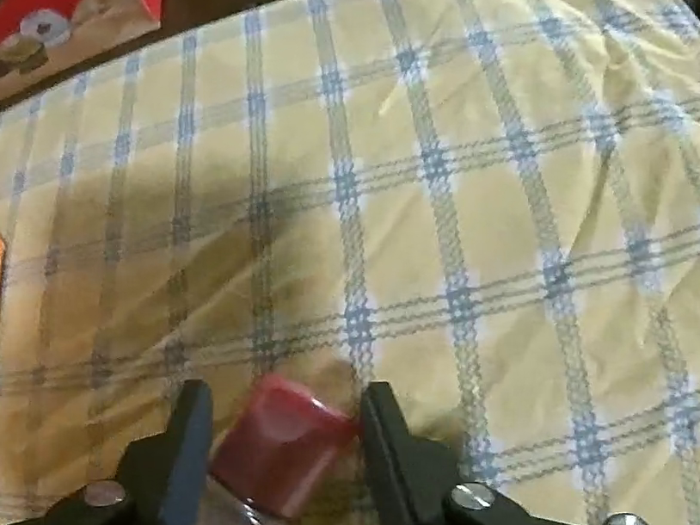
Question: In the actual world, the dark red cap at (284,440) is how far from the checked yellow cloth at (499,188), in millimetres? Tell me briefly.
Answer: Around 94 mm.

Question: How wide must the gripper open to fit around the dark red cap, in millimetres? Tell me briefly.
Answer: The dark red cap: about 23 mm.

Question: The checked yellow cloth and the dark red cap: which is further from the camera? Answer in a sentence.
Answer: The checked yellow cloth is the more distant one.

